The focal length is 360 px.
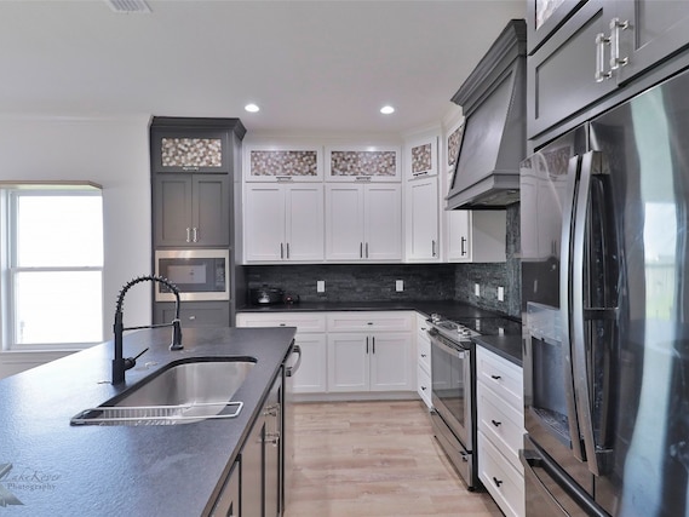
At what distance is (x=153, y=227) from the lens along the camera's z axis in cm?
352

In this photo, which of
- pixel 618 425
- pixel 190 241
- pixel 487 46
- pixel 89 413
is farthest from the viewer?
pixel 190 241

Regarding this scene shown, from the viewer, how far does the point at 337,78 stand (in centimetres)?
270

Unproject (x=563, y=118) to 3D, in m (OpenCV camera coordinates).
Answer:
(0.70, -0.45, 1.14)

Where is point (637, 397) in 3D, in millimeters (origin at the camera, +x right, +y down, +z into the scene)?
(656, 312, 797)

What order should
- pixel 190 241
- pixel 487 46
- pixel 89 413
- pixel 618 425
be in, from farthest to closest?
pixel 190 241, pixel 487 46, pixel 89 413, pixel 618 425

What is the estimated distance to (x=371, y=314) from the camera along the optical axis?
3.63 m

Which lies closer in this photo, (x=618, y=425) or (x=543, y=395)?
(x=618, y=425)

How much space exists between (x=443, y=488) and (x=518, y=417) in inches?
34.9

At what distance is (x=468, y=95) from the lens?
254 centimetres

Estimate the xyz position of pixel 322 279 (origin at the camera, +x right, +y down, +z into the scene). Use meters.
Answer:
(-0.25, 0.24, 4.18)

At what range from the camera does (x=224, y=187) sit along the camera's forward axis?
3575 millimetres

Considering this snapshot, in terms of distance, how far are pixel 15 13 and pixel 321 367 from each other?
3.30 meters

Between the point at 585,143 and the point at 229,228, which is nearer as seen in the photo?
the point at 585,143

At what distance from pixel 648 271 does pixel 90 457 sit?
4.32 ft

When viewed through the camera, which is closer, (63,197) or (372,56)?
(372,56)

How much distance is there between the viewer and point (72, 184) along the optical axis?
332 cm

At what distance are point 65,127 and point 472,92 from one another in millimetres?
3622

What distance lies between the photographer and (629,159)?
825mm

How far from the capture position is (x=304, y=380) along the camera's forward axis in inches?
140

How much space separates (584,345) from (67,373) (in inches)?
72.0

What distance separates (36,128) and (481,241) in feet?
13.7

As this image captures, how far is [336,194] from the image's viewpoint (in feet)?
12.7
